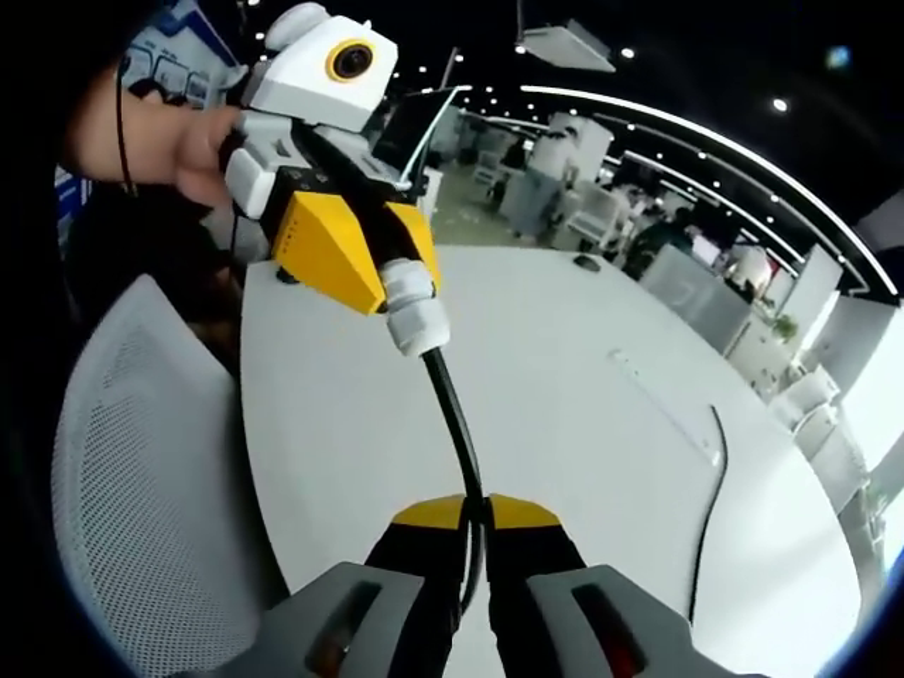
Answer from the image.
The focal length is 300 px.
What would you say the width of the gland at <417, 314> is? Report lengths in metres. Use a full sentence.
The gland at <417, 314> is approximately 0.018 metres in width.
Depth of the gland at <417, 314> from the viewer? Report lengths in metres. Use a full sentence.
The gland at <417, 314> has a depth from the camera of 0.090 metres.
